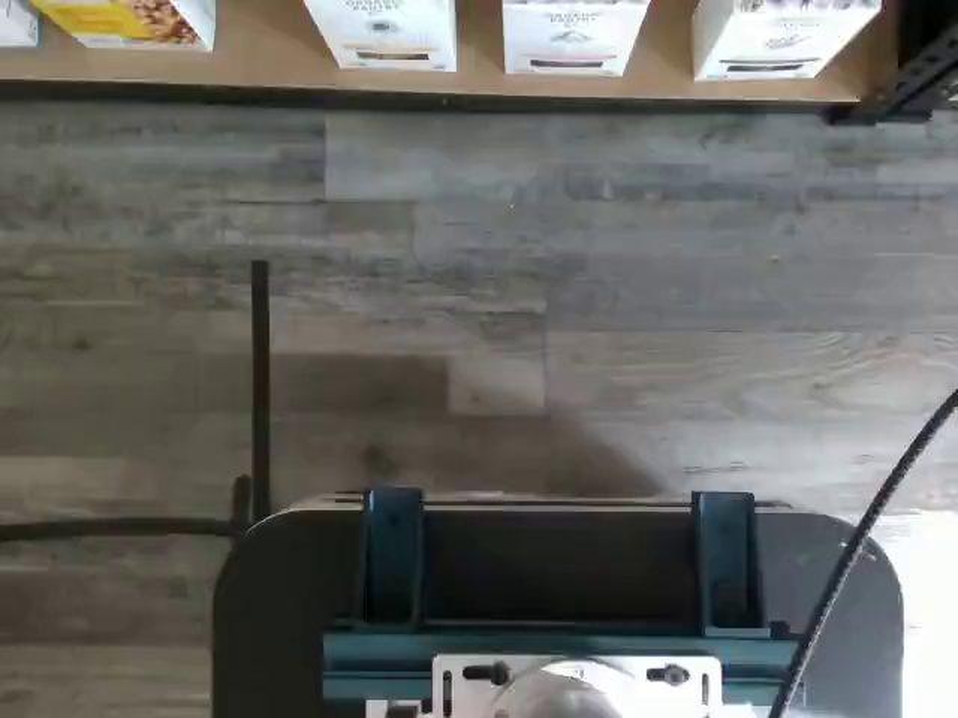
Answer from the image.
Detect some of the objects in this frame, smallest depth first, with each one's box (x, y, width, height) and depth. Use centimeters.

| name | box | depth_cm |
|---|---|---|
| white box | [693, 0, 187, 81] | 79.6 |
| white box | [503, 0, 147, 76] | 81.0 |

